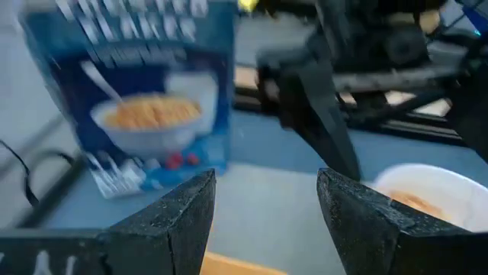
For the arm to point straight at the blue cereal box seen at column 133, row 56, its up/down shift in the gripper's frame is 5.0 cm up.
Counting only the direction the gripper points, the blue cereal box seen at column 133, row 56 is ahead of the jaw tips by 18.1 cm.
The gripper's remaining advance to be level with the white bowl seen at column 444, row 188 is 19.8 cm.
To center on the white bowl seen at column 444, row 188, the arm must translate right.
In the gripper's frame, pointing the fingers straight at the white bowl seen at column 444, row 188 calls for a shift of 26.4 cm right and 12.2 cm down.
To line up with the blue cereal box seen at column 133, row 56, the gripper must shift left.
